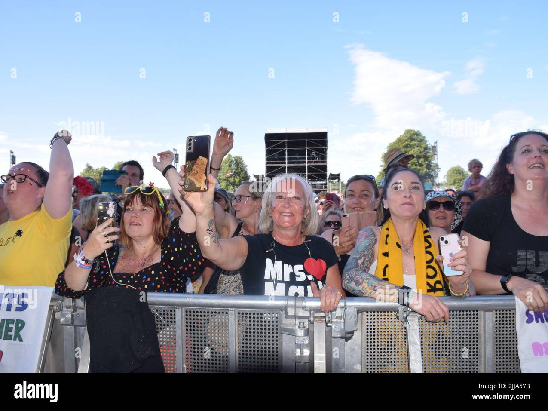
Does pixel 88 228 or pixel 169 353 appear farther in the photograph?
pixel 88 228

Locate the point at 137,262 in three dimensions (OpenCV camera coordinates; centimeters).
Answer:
(-98, 41, 254)

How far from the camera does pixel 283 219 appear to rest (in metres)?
2.79

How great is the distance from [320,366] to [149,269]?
1.29 metres

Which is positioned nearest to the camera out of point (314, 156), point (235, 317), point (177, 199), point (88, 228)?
point (235, 317)

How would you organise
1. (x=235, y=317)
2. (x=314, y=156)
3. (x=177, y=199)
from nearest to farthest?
(x=235, y=317) < (x=177, y=199) < (x=314, y=156)

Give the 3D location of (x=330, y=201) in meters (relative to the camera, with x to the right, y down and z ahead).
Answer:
(1.03, -0.07, 6.42)

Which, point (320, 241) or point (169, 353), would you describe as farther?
point (320, 241)

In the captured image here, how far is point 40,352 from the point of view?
95.5 inches

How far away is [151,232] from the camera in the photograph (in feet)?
8.53

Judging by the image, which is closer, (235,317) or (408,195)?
(235,317)

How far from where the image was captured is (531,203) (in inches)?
105

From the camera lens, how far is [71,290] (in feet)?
7.62

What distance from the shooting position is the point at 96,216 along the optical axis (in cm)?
394

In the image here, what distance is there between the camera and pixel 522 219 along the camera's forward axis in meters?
2.61

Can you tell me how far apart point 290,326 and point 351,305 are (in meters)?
0.38

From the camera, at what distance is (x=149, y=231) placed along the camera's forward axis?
2583 mm

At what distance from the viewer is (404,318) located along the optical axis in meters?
2.09

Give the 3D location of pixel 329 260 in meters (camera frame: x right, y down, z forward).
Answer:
(0.44, 0.43, 2.77)

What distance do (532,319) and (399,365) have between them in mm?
860
